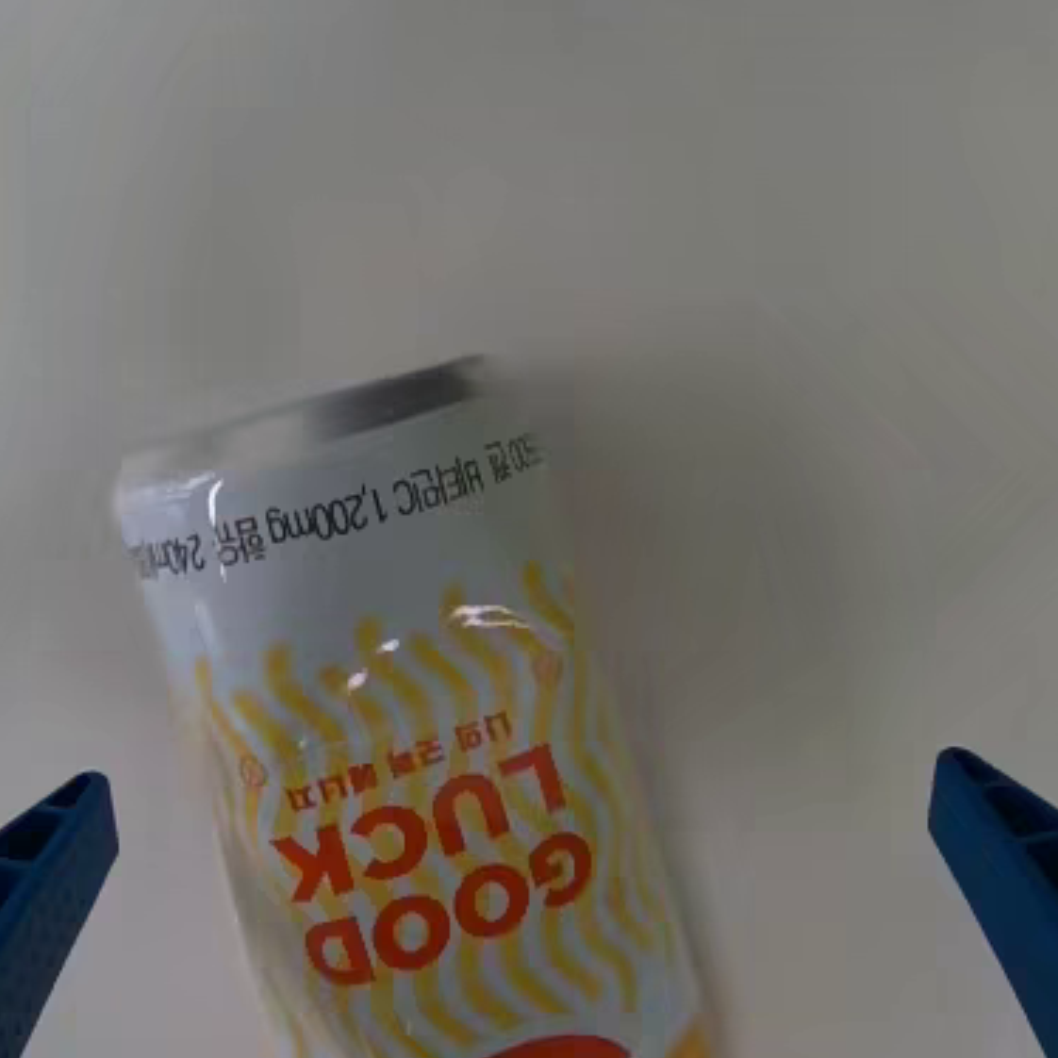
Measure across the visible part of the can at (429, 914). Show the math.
Physical size ≈ 5.2 cm
Opposite edges: (251, 969), (660, 844)
Size in the image = √((660 - 251)² + (969 - 844)²) = 428 px
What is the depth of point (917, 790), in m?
0.174
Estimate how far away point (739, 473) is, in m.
0.169
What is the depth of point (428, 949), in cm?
12.1
